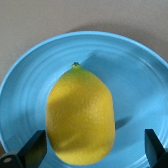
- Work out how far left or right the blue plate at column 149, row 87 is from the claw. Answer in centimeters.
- Something like 5.5 centimeters right.
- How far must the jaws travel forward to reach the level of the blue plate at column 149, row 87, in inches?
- I'd say 0.5 inches.
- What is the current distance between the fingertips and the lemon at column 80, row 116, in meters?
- Roughly 0.049 meters.
